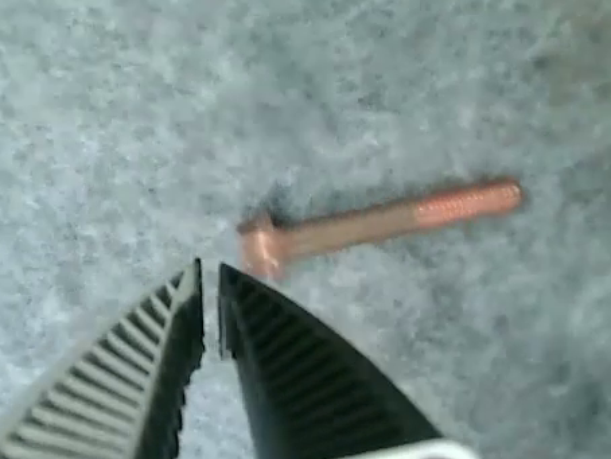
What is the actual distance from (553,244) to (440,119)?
0.166 ft

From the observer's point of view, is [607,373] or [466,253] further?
[607,373]

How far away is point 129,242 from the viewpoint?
16.4 centimetres

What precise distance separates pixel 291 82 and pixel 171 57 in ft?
0.097

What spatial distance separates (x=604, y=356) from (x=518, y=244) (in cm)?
5.1

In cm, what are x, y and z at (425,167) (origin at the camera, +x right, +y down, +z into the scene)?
(3.1, -1.6, 16.1)

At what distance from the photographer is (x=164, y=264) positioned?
0.168m

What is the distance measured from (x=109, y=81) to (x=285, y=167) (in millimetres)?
49

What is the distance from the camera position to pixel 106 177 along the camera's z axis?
0.155 metres

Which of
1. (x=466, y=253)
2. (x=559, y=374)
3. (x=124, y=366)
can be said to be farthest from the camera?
(x=559, y=374)

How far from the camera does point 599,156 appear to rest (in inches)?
6.41

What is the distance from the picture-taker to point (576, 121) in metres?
0.158

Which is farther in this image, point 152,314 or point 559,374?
point 559,374

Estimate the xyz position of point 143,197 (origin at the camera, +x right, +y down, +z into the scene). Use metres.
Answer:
(-0.043, -0.009, 0.159)

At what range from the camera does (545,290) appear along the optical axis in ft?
0.592

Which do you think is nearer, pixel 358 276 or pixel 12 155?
pixel 12 155

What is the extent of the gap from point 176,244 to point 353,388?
0.087m

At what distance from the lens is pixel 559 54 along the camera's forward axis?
0.150 metres

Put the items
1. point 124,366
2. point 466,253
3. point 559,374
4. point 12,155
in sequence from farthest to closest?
point 559,374 > point 466,253 > point 12,155 > point 124,366

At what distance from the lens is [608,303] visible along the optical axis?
0.184 meters

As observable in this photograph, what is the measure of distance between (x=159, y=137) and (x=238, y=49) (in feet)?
0.099

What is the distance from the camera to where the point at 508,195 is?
16.2 cm

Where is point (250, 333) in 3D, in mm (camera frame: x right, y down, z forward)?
(-10, 18, 106)
